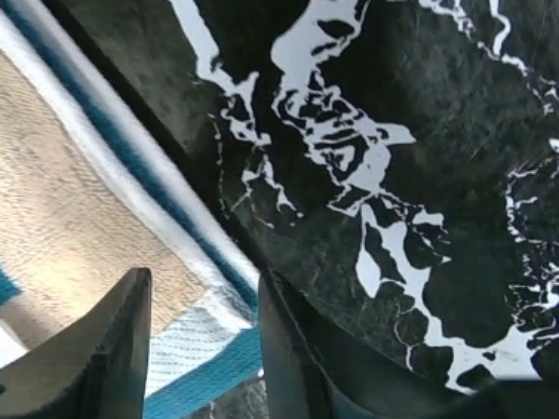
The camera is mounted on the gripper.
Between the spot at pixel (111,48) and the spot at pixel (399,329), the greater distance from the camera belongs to the spot at pixel (399,329).
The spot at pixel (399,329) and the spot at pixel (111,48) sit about 4.5 inches from each other.
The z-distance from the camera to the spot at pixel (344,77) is 5.6 inches.
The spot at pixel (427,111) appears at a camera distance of 5.8 inches.
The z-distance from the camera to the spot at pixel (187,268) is 6.3 inches.
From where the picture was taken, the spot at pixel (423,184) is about 6.1 inches away.
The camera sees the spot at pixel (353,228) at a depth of 6.4 inches.
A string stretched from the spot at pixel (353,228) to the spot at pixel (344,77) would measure 1.7 inches.
